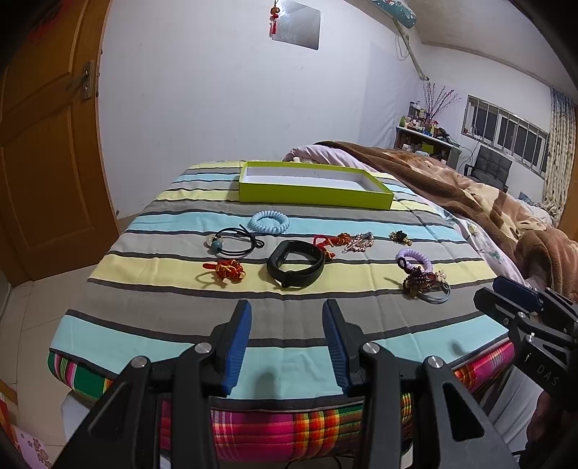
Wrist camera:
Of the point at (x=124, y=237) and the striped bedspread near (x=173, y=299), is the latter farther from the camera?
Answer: nope
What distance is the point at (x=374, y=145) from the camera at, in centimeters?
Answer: 199.2 centimeters
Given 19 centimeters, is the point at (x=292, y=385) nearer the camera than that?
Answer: yep
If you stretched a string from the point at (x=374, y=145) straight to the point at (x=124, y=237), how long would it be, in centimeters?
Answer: 233.1 centimeters
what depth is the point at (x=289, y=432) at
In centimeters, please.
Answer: 10.5 centimeters
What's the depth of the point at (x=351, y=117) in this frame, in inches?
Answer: 64.7 inches
